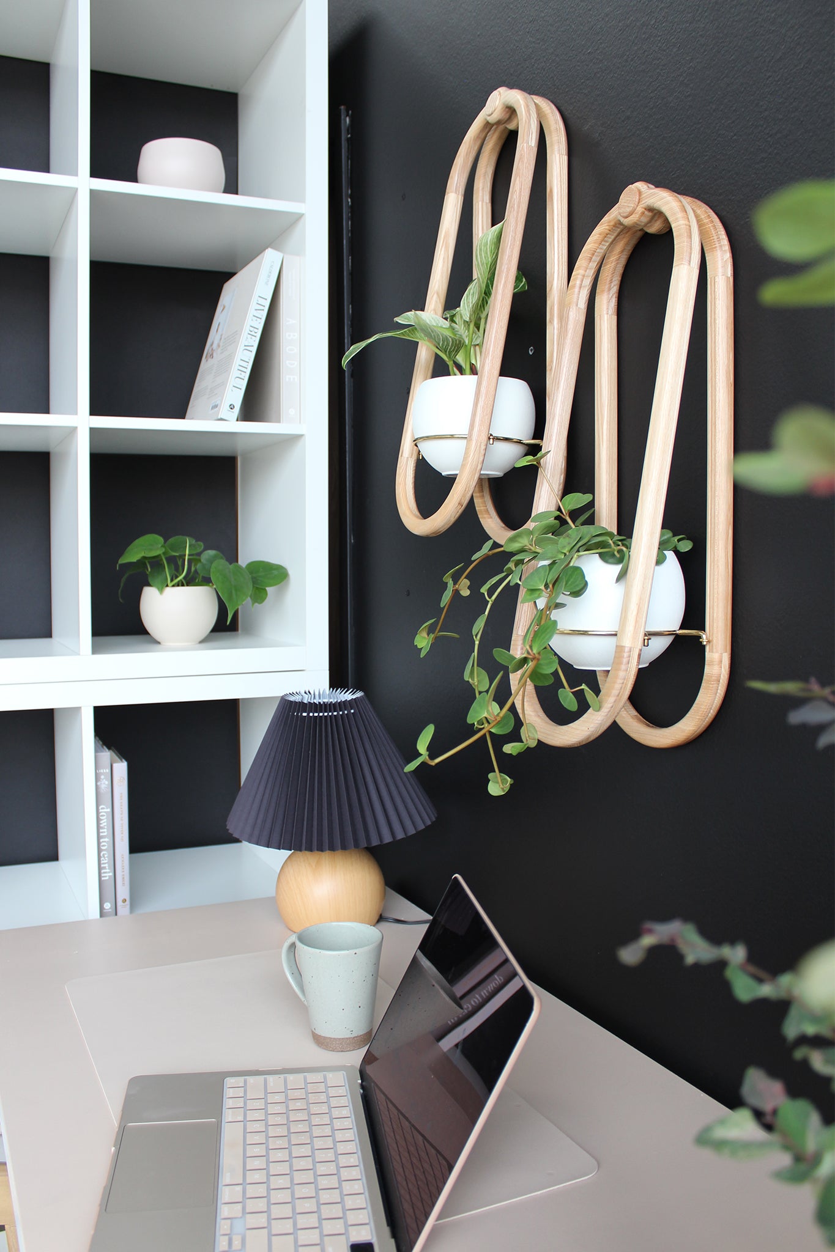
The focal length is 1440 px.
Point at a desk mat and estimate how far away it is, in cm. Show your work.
Position in the image: (277, 1039)
Opposite edges: (74, 979), (588, 1175)
Size in pixels = √((588 − 74)² + (1175 − 979)²) = 550 px
Actual size ≈ 61.7 cm
Depth = focal length × actual size / size in pixels = 1440 × 61.7 / 550 = 161.5 cm
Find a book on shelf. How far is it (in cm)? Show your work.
Position in the image: (104, 831)
Opposite edges: (99, 739), (108, 917)
Size in pixels = √((108 − 99)² + (917 − 739)²) = 178 px
Actual size ≈ 26.2 cm
Depth = focal length × actual size / size in pixels = 1440 × 26.2 / 178 = 212.0 cm
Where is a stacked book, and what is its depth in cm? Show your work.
Position in the image: (112, 830)
Opposite edges: (99, 739), (115, 916)
Size in pixels = √((115 − 99)² + (916 − 739)²) = 178 px
Actual size ≈ 26.1 cm
Depth = focal length × actual size / size in pixels = 1440 × 26.1 / 178 = 211.1 cm
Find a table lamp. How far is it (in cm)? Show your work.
Position in the image: (327, 805)
Opposite edges: (327, 692), (330, 920)
Size in pixels = √((330 − 327)² + (920 − 692)²) = 228 px
Actual size ≈ 29.2 cm
Depth = focal length × actual size / size in pixels = 1440 × 29.2 / 228 = 184.4 cm
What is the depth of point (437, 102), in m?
1.994
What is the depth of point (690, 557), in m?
1.476
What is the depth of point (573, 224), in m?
1.646
